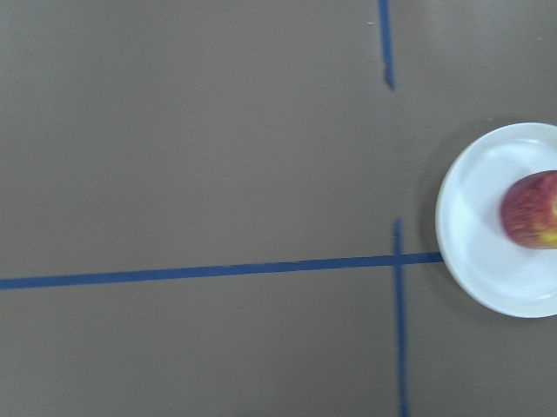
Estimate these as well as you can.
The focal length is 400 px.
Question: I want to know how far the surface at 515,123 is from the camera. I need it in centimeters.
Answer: 39.7 centimeters

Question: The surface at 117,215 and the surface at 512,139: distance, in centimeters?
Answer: 37.8 centimeters

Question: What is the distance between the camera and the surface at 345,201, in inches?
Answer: 15.1 inches

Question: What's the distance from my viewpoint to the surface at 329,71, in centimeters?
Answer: 38.7 centimeters

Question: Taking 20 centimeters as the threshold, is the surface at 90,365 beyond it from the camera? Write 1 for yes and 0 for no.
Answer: 1

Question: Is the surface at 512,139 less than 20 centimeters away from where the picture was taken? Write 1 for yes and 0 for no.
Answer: 0

